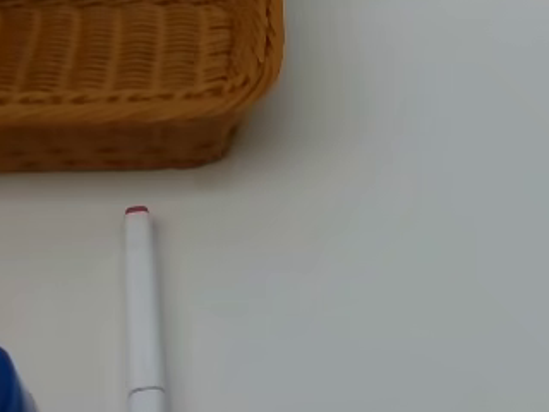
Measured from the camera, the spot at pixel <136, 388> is 435 millimetres away.
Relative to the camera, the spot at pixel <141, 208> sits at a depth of 516 millimetres.
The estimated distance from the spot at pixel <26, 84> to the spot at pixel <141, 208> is 135 millimetres.
